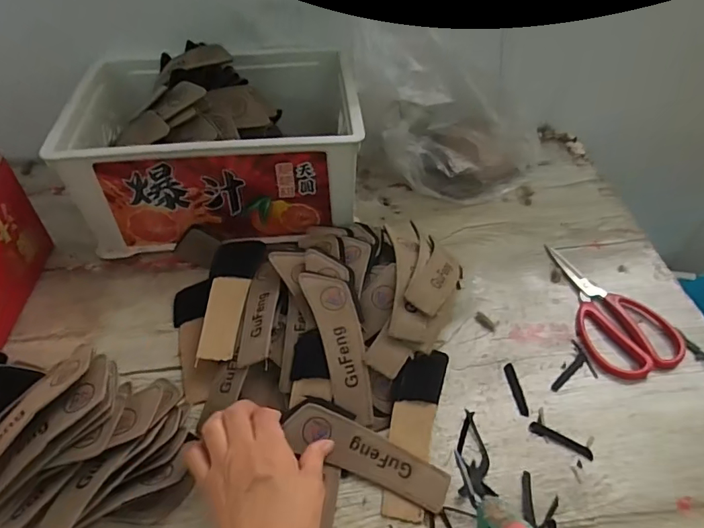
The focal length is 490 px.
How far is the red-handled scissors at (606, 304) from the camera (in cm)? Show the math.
Edge pixels: (547, 255), (684, 339)
Physical span across the view ≈ 17.8 cm
Apparent span = √((684 − 547)² + (339 − 255)²) = 161 px
Depth = focal length × physical span ÷ apparent span = 490 × 17.8 ÷ 161 = 54.2 cm
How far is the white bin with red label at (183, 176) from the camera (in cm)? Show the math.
Edge pixels: (39, 156), (361, 109)
Physical span across the view ≈ 41.8 cm
Apparent span = √((361 − 39)² + (156 − 109)²) = 325 px
Depth = focal length × physical span ÷ apparent span = 490 × 41.8 ÷ 325 = 63.0 cm
